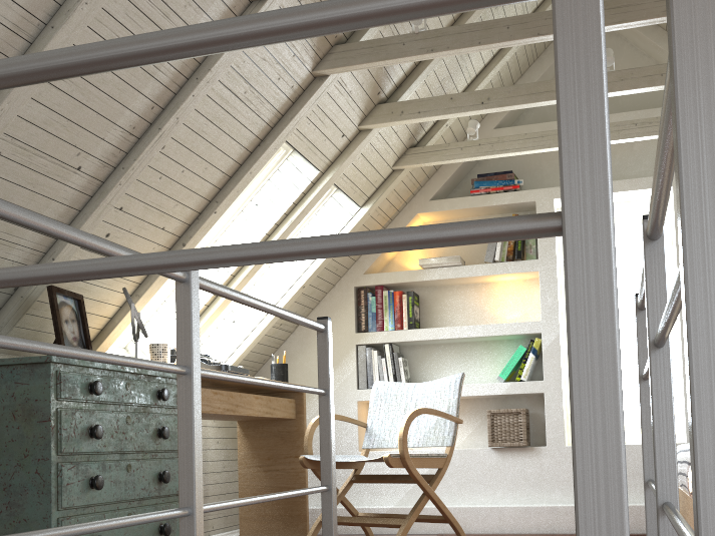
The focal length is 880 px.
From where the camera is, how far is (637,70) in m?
3.67

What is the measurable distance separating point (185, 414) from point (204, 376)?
10cm

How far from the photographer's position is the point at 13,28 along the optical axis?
228 centimetres

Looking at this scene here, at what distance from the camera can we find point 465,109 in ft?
12.6

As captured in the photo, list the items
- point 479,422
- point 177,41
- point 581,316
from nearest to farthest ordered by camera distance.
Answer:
1. point 581,316
2. point 177,41
3. point 479,422

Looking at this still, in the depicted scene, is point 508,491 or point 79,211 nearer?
point 79,211

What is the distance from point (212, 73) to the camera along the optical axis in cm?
291

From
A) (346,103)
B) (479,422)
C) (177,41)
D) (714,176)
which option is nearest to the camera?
(714,176)

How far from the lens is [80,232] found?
1.29 meters

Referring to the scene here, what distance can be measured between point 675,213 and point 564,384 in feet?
3.44

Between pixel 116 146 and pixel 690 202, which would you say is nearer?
pixel 690 202

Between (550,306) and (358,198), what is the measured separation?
3.85 ft

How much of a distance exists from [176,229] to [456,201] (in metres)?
1.97

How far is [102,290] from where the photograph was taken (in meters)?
3.35

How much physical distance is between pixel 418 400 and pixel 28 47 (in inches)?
88.2

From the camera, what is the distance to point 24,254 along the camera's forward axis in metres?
2.88

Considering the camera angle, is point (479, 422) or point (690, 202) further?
point (479, 422)

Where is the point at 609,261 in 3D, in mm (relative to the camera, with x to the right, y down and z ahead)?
(161, -3, 570)

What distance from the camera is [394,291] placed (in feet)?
16.6

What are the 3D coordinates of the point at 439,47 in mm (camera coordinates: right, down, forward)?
(293, -776, 3280)

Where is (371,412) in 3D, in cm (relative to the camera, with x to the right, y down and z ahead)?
(7, 67, 404)

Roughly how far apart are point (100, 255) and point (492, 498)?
2509mm

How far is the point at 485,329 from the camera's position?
4786 millimetres
